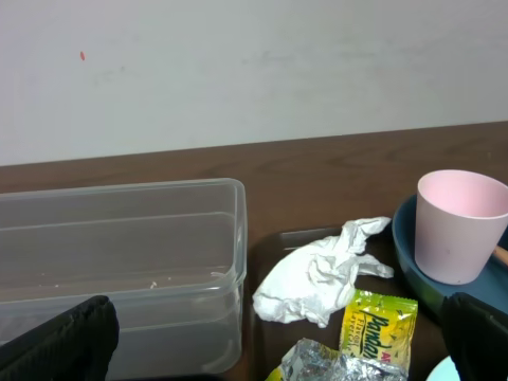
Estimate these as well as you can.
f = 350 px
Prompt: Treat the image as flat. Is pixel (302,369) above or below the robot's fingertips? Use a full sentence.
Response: Pixel (302,369) appears below the robot's fingertips in the image.

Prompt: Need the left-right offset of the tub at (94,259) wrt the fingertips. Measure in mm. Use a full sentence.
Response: To line the gripper up with the tub at (94,259), it needs to move 176 mm left.

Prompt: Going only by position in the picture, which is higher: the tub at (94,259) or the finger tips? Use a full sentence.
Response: The tub at (94,259) is higher in the picture.

